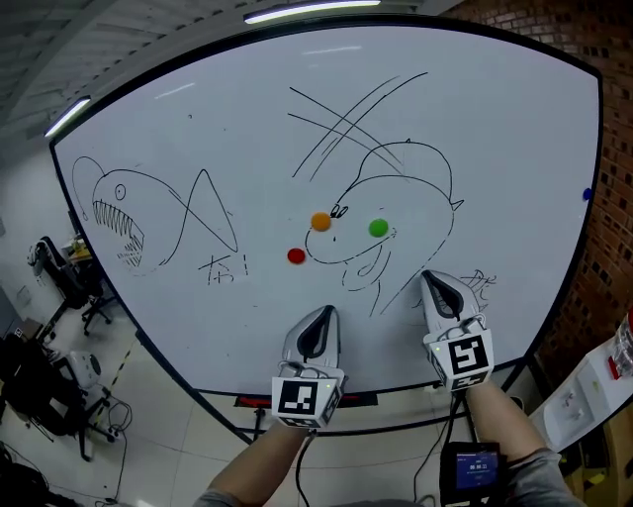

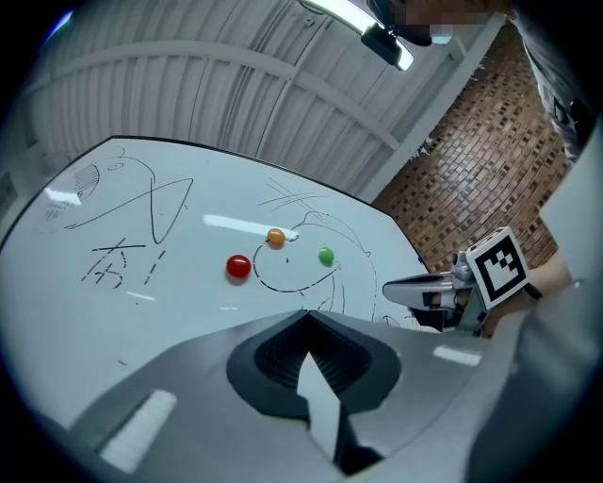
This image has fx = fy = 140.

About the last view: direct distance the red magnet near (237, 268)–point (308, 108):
161.4cm
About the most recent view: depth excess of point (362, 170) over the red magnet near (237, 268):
154.0cm
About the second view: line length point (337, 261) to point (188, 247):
23.2cm
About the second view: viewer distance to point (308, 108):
108.5cm
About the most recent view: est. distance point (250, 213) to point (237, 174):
13.9cm
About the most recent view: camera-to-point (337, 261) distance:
25.5cm
